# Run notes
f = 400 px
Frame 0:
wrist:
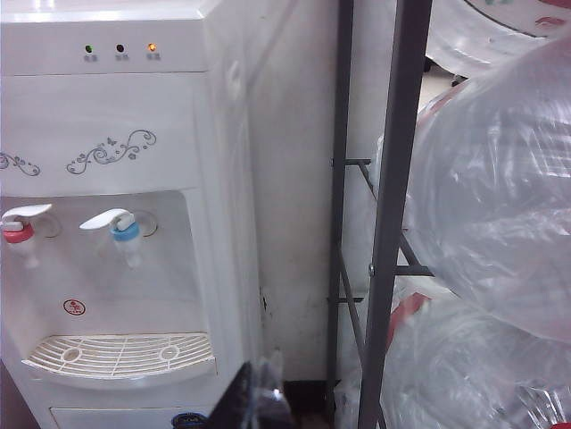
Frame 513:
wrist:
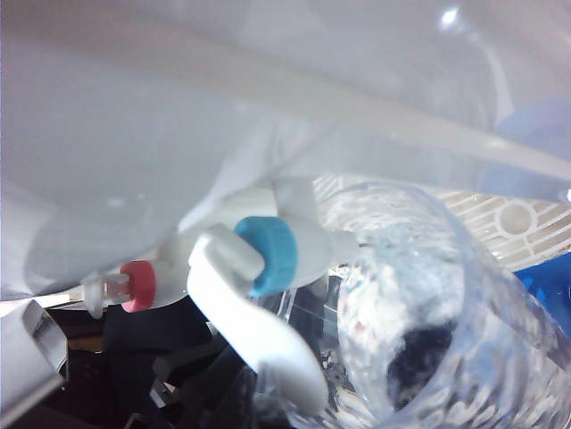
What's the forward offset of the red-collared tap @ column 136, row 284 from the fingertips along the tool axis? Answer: 8.8 cm more.
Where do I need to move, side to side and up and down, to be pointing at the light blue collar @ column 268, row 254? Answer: That's 0.1 cm to the right and 0.8 cm up.
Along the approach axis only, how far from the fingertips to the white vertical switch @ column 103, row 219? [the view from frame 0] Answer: Roughly 24.0 cm ahead of the tips.
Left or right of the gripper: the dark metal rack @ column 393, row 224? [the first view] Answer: I'd say right.
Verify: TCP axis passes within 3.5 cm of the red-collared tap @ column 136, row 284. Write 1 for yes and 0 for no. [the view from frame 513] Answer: 0
